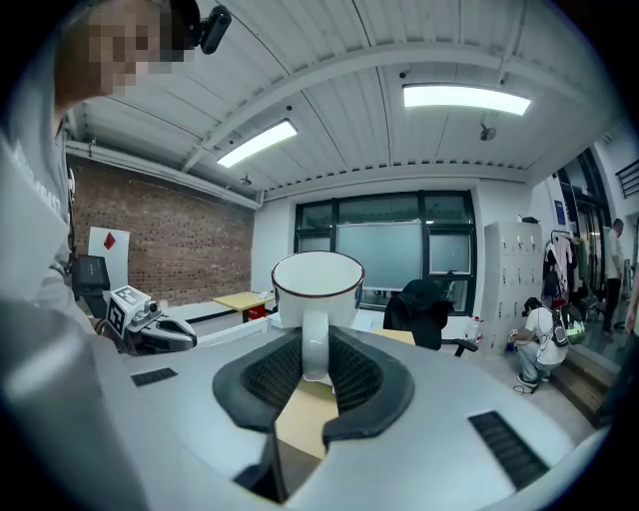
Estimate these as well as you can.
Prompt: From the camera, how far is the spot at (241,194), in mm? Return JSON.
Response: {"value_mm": 3457}

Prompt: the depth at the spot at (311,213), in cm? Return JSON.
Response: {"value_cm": 355.4}

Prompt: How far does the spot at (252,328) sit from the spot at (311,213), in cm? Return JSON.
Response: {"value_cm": 325.5}

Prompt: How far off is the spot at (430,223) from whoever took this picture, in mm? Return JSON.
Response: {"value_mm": 2364}

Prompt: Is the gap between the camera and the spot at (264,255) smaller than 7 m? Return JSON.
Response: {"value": true}

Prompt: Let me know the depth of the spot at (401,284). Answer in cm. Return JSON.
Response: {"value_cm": 257.0}

